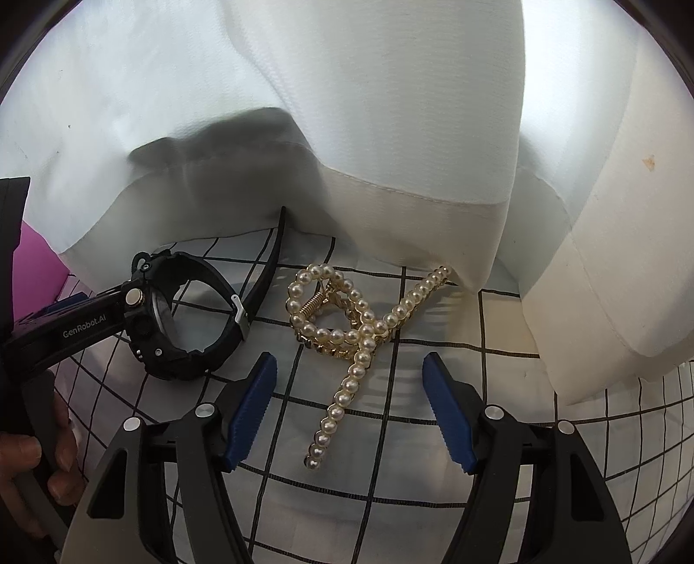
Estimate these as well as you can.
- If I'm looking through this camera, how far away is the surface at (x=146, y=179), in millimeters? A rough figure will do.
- About 135 millimetres
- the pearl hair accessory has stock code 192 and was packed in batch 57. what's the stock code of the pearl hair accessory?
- 192
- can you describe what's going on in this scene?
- a two-jawed gripper is reaching toward a pearl-beaded accessory on a white cloth with a black grid pattern. a black strapped item sits to the left, near another black tool and someone's fingers. white fabric hangs down across the back.
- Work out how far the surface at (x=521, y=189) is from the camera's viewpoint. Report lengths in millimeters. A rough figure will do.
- About 112 millimetres
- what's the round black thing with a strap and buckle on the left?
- it's a chunky black wristwatch lying on its side.
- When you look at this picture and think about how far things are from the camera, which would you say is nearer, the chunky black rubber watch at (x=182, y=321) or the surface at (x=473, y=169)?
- The surface at (x=473, y=169)
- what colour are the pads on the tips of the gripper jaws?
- dark blue
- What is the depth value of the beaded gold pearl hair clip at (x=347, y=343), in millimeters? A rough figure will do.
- About 120 millimetres
